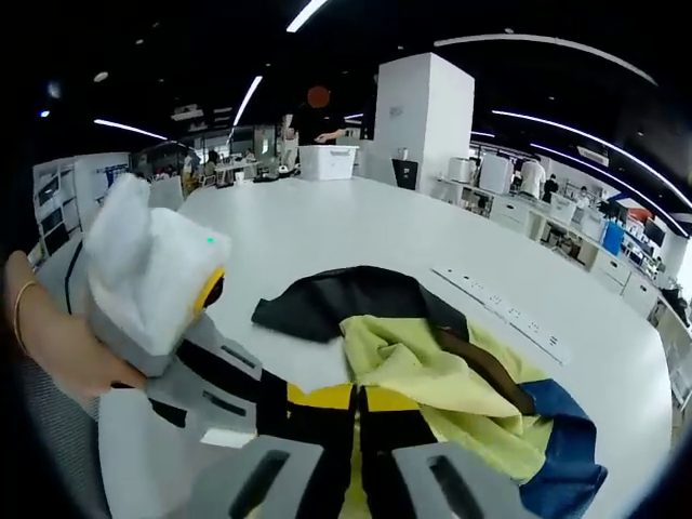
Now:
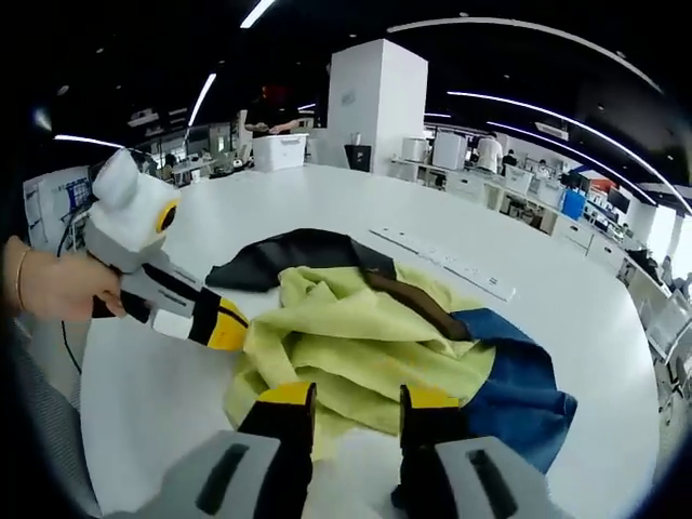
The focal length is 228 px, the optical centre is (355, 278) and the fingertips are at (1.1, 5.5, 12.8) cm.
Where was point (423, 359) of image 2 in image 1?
[491, 435]
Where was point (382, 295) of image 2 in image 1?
[456, 361]
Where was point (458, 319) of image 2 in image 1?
[526, 392]
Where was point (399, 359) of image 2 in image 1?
[472, 435]
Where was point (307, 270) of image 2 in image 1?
[373, 321]
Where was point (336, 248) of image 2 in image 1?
[402, 292]
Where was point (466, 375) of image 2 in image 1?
[526, 454]
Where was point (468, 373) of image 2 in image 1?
[528, 452]
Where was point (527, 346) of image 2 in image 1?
[581, 421]
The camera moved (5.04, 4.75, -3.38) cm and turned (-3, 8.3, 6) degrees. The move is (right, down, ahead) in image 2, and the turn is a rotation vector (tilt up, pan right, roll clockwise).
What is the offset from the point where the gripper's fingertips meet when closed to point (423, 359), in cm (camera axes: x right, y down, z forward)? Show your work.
In image 1: (491, 435)
Lens distortion: too large to triangulate
Depth by eye ≈ 17.5 cm
Right of the camera ≈ 5.6 cm
Down from the camera ≈ 6.7 cm
Offset = (right, down, depth) - fingertips = (5.6, 6.7, 17.5) - (1.1, 5.5, 12.8) = (4.5, 1.2, 4.7) cm
Would the fingertips close on that exact spot? no
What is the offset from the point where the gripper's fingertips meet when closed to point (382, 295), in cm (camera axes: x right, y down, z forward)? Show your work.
In image 1: (456, 361)
Lens distortion: too large to triangulate
Depth by eye ≈ 27.5 cm
Right of the camera = (x - centre x) × depth / focal length = (382 - 355) × 27.5 / 228 = 3.3 cm
Down from the camera = (y - centre y) × depth / focal length = (295 - 278) × 27.5 / 228 = 2.1 cm
Offset = (right, down, depth) - fingertips = (3.3, 2.1, 27.5) - (1.1, 5.5, 12.8) = (2.2, -3.4, 14.7) cm
Would the fingertips close on that exact spot? no
